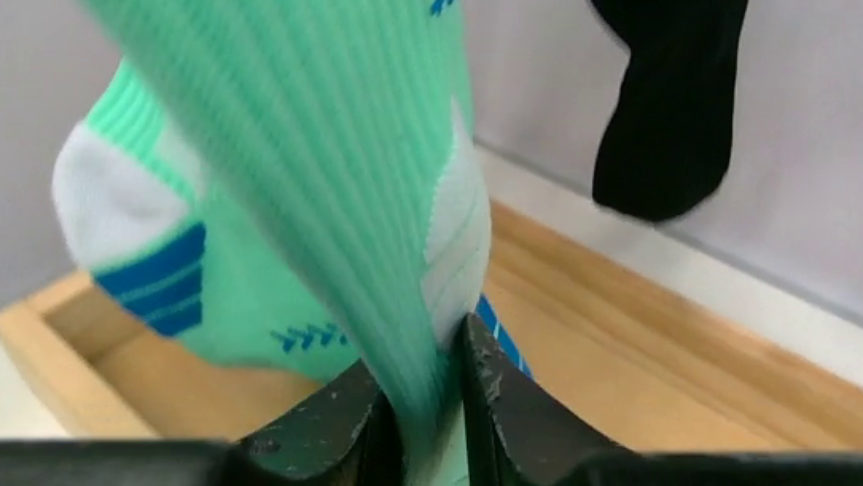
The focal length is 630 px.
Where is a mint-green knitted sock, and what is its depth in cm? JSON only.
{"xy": [158, 231], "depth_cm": 21.3}
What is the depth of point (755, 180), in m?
0.421
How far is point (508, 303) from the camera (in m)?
0.372
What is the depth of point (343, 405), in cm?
9.2
